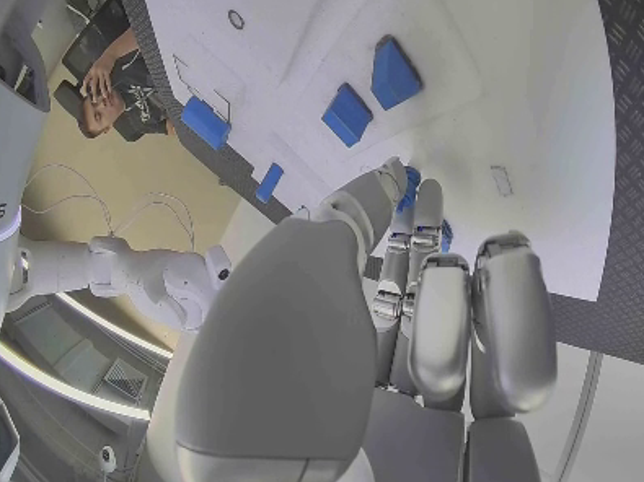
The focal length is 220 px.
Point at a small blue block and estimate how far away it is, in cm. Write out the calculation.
Position in the image: (348, 114)
Opposite edges: (334, 100), (362, 131)
Span in pixels = sqrt((362 - 334)^2 + (131 - 100)^2) = 42 px
True span ≈ 2.0 cm
Depth = focal length * true span / span in pixels = 220 * 2.0 / 42 = 10.5 cm
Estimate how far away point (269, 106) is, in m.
0.16
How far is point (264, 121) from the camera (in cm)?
18.9
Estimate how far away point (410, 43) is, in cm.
7.1
